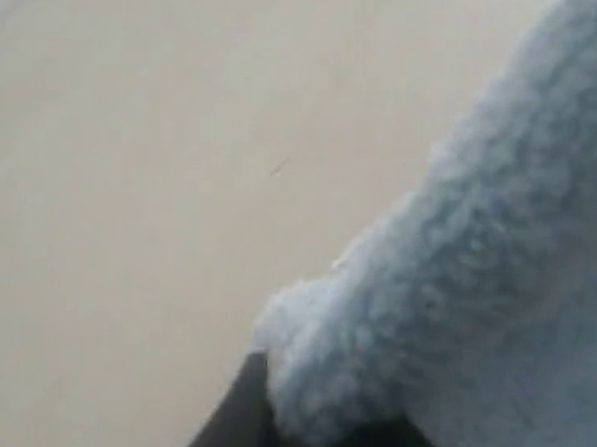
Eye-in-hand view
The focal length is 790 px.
What's the camera's distance to point x=301, y=57? Round it.
=> 0.50 m
dist point x=301, y=57 to point x=481, y=34? Round it.
=> 0.11 m
How far is point x=234, y=422 to point x=97, y=57? Round it.
=> 0.48 m
distance point x=562, y=177 and point x=60, y=399
Round it.
=> 0.37 m
Point x=234, y=422 — depth? Round it.
=> 0.09 m
I want the one farther from the camera, point x=60, y=399 or point x=185, y=77.
=> point x=185, y=77
